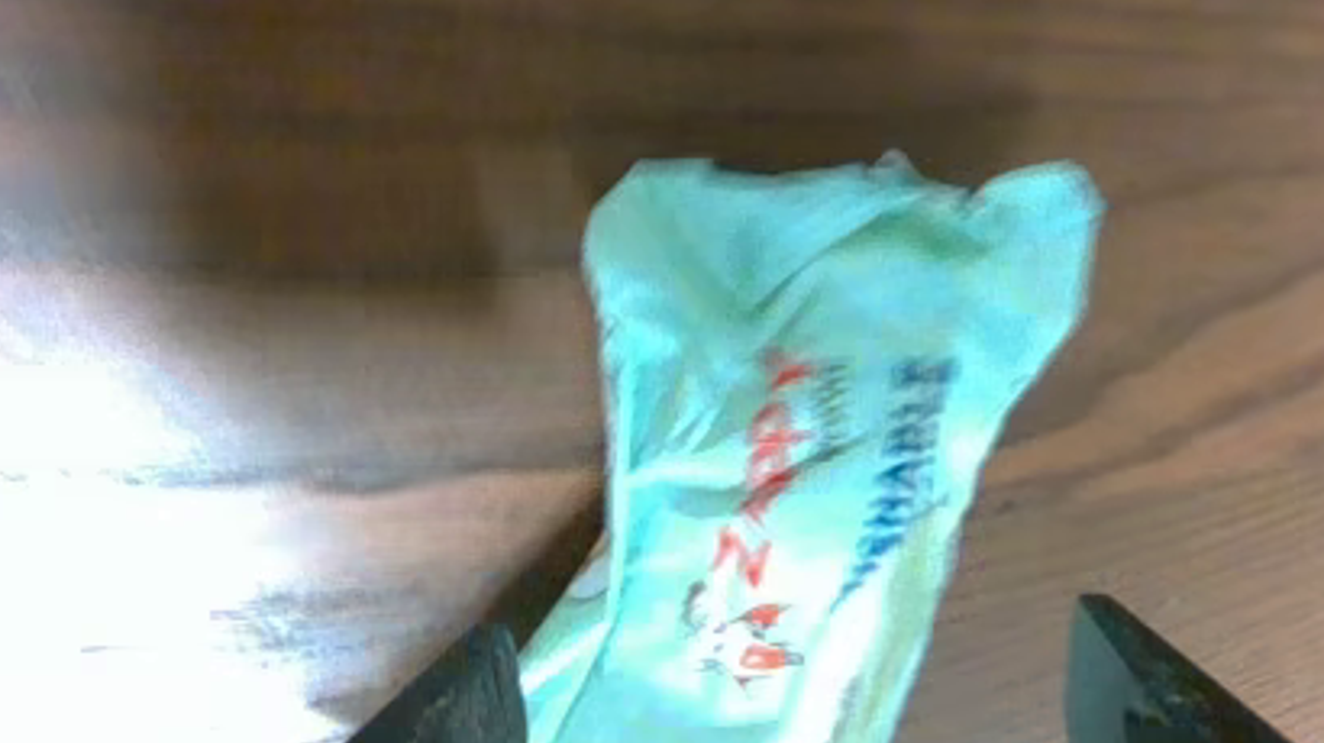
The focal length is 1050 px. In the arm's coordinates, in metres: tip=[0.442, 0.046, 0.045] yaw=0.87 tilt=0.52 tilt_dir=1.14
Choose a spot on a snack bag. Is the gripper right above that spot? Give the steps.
Snack bag: pixel (837, 305)
Where the gripper would land: (606, 517)
Gap right in the picture ~ 0.027 m
Gap up in the picture ~ 0.025 m
Picture right, in the arm's axes = (cos(yaw), sin(yaw)) = (cos(0.87), sin(0.87)) = (0.645, 0.764)
Picture up, in the arm's axes = (-sin(yaw), cos(yaw)) = (-0.764, 0.645)
Move = gap right * picture right + gap up * picture up = 0.027 * (0.645, 0.764) + 0.025 * (-0.764, 0.645) = (-0.002, 0.037) m
Target = tip + move = (0.442, 0.046) + (-0.002, 0.037) = (0.440, 0.083) m
Distance to move = sqrt((-0.002)**2 + 0.037**2) = 0.037 m
Lined up (within 0.02 m)? 0.037 >= 0.02, so no
